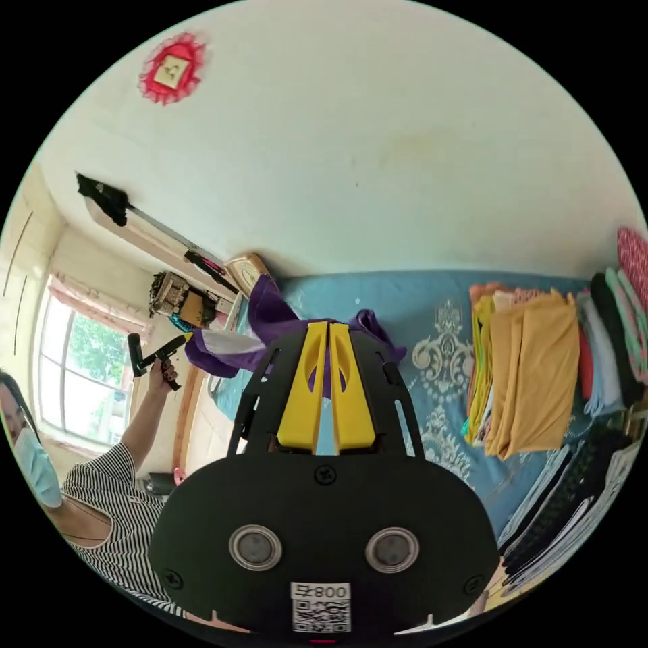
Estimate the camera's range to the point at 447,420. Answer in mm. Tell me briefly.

The point at 447,420 sits 432 mm from the camera.

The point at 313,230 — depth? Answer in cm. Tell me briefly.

Measured from the camera, the point at 313,230 is 62.6 cm away.

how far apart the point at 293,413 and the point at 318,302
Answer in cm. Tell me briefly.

The Euclidean distance from the point at 293,413 to the point at 318,302 measures 81.6 cm.

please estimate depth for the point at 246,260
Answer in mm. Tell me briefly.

Looking through the camera, the point at 246,260 is about 881 mm away.

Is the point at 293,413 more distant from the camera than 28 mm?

Yes.

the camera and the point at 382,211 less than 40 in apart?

Yes.

